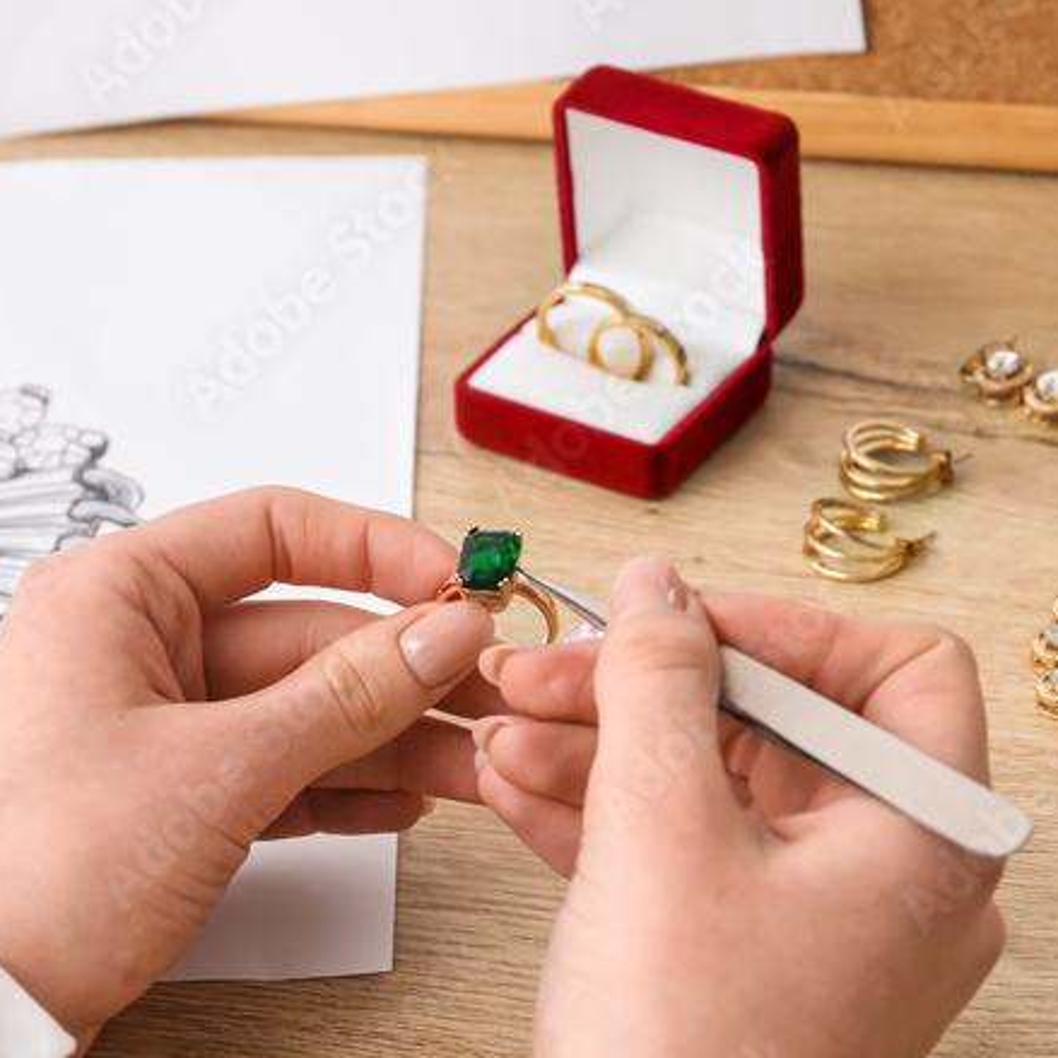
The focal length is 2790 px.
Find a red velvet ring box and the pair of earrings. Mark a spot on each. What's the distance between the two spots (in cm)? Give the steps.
Red velvet ring box: pixel (666, 259), depth ≈ 73.1 cm
Pair of earrings: pixel (861, 500), depth ≈ 68.5 cm
Offset across the image ≈ 8.1 cm
Depth offset = 73.1 − 68.5 = 4.6 cm
Distance = √(offset across the image² + depth offset²) = √(8.1² + 4.6²) = 9.3 cm
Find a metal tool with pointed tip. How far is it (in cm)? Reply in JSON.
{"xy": [849, 748], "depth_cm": 52.6}
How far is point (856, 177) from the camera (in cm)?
78.0
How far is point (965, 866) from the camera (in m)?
0.515
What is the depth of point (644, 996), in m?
0.502
